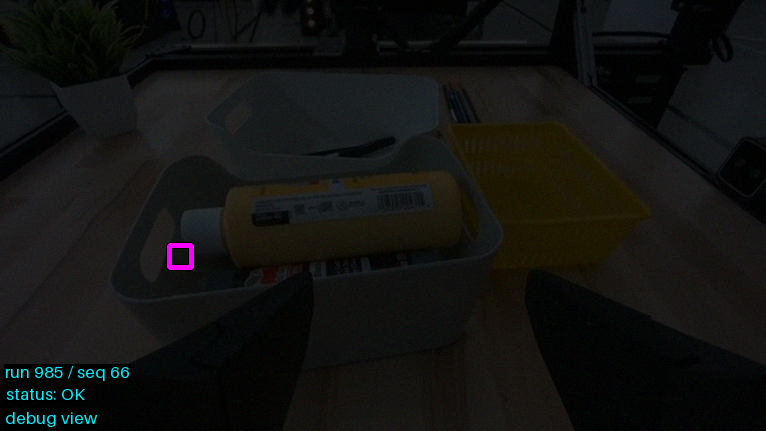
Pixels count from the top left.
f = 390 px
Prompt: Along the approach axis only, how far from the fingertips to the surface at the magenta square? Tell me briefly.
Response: About 4.6 inches.

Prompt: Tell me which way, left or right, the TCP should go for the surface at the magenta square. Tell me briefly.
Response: From what I can see, left.

